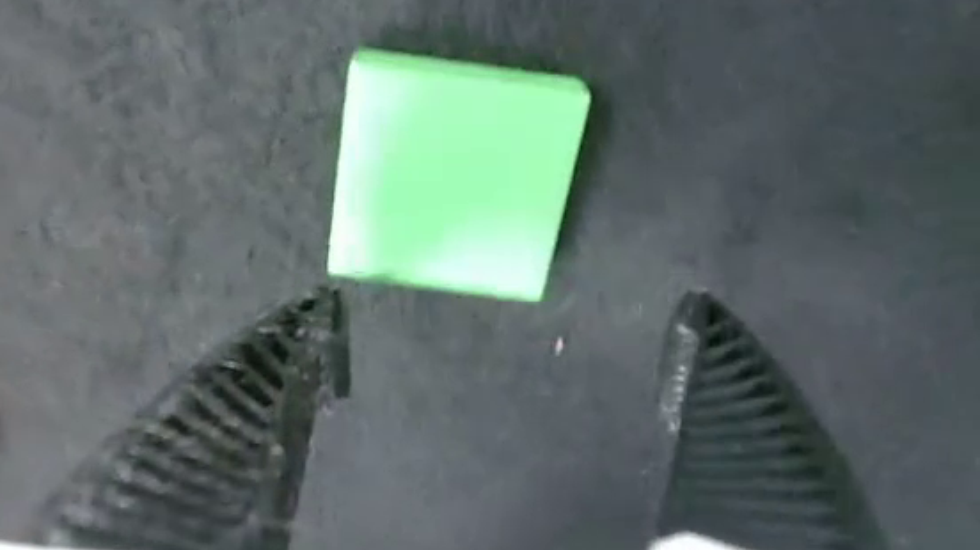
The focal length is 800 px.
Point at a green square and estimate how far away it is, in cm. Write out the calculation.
Location: (457, 158)
Opposite edges: (340, 160), (566, 192)
Size in pixels = sqrt((566 - 340)^2 + (192 - 160)^2) = 228 px
Real size: about 3.4 cm
Depth = focal length * real size / size in pixels = 800 * 3.4 / 228 = 11.9 cm
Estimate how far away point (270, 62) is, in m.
0.13
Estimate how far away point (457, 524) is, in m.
0.17
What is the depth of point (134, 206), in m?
0.14
